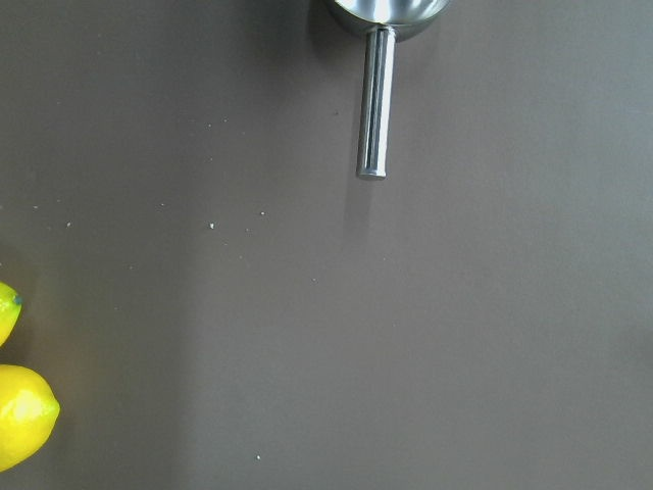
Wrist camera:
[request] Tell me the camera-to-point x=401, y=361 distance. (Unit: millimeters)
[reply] That's 359 mm.
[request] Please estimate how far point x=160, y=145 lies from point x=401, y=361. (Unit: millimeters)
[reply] ~237 mm
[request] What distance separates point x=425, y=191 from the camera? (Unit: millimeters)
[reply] 354 mm or so.
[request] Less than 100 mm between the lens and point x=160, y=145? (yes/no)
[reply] no
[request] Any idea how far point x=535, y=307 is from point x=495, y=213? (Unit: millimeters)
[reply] About 81 mm.
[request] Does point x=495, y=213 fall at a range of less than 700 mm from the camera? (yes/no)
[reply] yes
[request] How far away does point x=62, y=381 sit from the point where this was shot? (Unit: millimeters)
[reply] I'd estimate 335 mm.
